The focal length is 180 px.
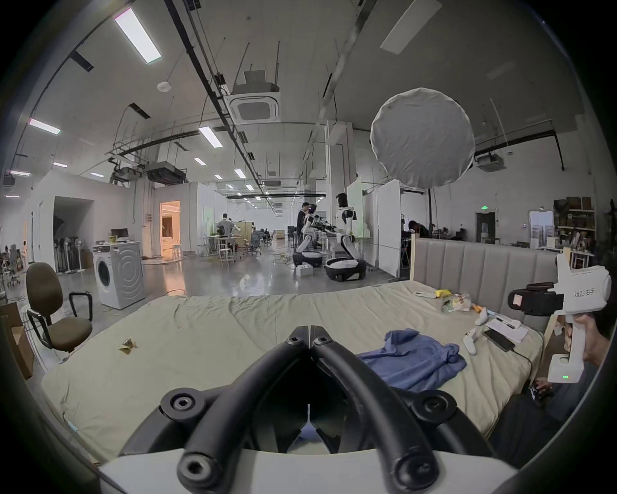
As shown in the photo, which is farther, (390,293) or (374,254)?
(374,254)

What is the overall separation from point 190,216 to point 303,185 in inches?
197.45

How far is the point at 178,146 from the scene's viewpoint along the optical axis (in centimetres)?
536.0

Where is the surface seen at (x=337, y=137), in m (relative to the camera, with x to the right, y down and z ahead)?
(0.795, -3.033, 4.437)

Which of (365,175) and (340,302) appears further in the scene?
(365,175)

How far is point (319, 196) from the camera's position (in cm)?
770.5

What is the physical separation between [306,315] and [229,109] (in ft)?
12.113

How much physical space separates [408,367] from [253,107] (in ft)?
12.912

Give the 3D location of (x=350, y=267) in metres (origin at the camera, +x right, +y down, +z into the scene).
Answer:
(0.698, 0.331, 3.029)

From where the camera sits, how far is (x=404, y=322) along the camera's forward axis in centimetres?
72.1

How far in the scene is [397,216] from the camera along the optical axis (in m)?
2.824

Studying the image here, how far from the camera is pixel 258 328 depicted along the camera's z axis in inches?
28.65

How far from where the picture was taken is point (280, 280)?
343.2cm

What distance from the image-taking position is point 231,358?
51.2cm

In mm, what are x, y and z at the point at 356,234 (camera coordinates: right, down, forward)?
(1095, -303, 4100)

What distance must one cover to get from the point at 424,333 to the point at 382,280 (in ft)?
8.245

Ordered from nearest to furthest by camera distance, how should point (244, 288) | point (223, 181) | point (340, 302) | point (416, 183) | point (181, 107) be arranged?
point (340, 302) → point (416, 183) → point (244, 288) → point (181, 107) → point (223, 181)

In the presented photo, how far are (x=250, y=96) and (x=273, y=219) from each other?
573.2 centimetres

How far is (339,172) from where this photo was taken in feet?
20.181

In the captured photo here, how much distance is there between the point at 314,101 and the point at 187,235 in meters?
6.587

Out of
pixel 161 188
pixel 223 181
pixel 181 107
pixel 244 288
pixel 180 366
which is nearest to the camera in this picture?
pixel 180 366

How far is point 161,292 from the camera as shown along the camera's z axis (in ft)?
7.850

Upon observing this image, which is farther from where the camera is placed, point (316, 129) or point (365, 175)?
point (365, 175)
